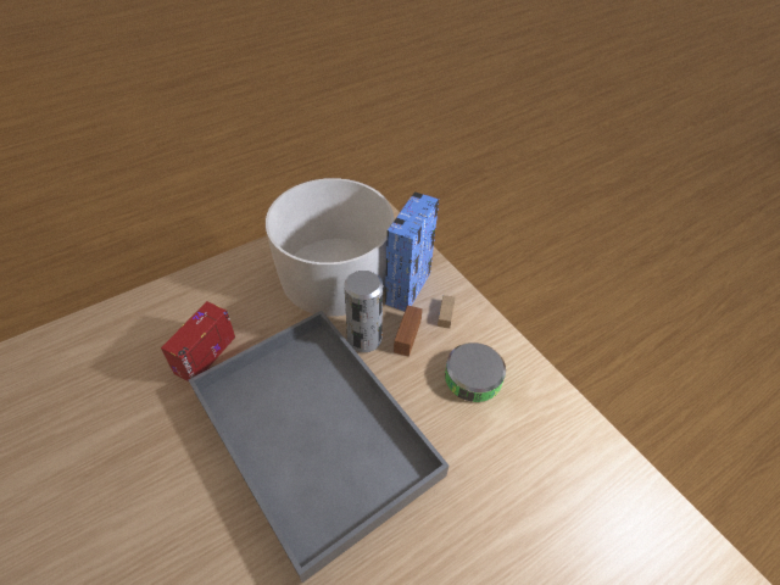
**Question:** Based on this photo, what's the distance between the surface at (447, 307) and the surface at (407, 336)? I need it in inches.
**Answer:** 4

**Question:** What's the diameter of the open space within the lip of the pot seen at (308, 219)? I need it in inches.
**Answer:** 7

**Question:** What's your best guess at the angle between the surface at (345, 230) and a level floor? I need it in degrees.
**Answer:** 84

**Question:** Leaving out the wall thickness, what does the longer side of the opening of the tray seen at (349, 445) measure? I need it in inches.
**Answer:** 12

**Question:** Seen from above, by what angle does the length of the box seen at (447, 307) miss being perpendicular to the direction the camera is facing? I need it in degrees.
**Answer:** 78

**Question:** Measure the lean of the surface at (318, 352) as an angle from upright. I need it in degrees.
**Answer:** 90

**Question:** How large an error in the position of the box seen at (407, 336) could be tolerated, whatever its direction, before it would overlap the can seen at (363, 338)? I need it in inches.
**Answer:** 1

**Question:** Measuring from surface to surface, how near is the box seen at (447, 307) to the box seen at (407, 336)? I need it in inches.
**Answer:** 1

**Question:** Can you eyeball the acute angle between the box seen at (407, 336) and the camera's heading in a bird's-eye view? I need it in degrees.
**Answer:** 15

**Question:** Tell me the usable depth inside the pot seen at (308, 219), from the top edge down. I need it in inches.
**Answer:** 5

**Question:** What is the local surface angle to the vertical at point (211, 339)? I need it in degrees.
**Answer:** 0

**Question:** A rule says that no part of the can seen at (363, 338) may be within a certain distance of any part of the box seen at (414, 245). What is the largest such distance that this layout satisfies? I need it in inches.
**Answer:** 2

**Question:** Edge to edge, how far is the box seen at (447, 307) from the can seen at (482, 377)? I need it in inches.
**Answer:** 2

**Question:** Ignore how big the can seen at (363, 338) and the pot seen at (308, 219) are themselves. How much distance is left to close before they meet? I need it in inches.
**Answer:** 1

